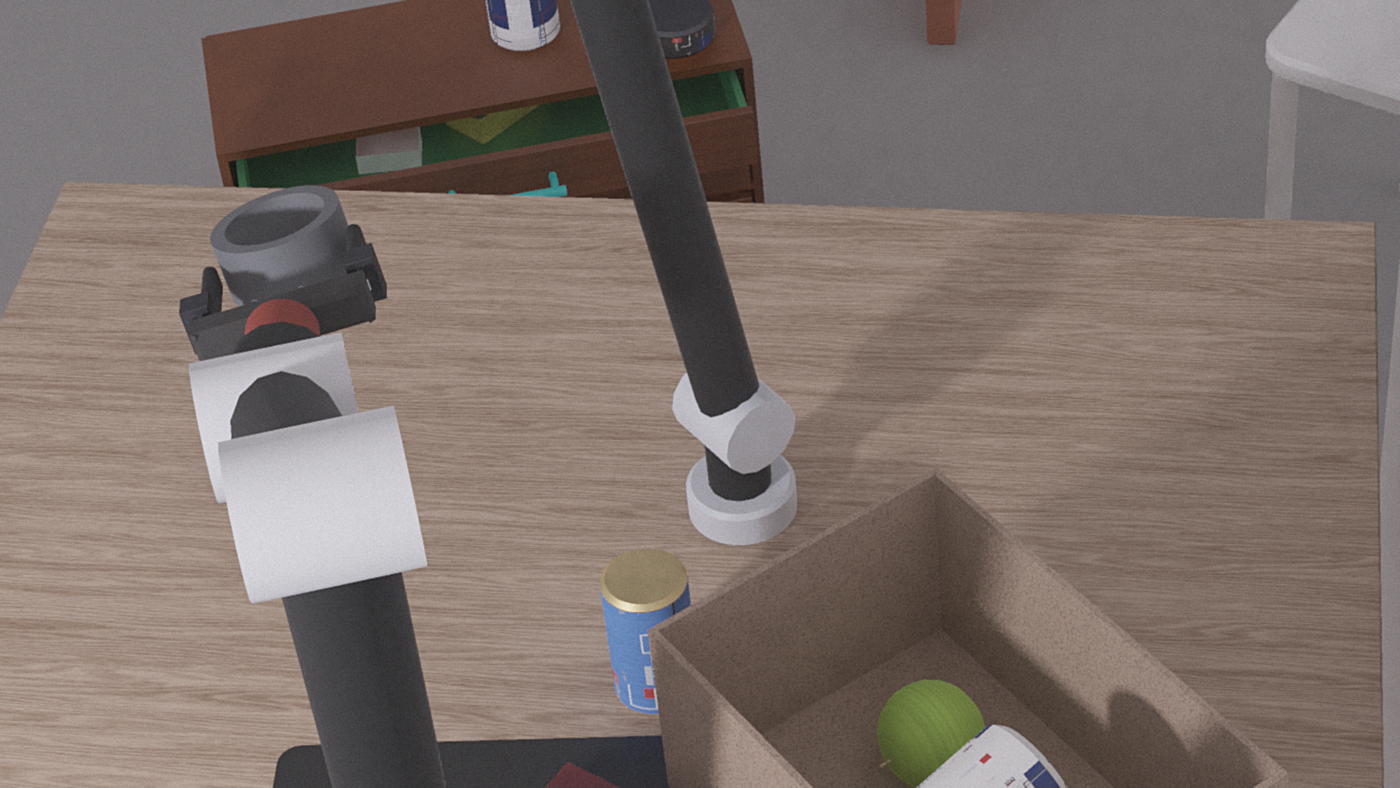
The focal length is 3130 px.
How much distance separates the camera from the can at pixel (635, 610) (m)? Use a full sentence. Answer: The z-distance from the camera to the can at pixel (635, 610) is 2.32 meters.
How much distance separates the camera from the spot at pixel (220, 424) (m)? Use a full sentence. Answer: The z-distance from the camera to the spot at pixel (220, 424) is 2.01 meters.
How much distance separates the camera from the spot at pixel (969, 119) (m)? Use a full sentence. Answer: The z-distance from the camera to the spot at pixel (969, 119) is 3.95 meters.
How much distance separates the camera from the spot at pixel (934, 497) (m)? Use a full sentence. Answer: The z-distance from the camera to the spot at pixel (934, 497) is 2.34 meters.
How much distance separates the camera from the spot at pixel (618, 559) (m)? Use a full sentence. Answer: The z-distance from the camera to the spot at pixel (618, 559) is 2.35 meters.
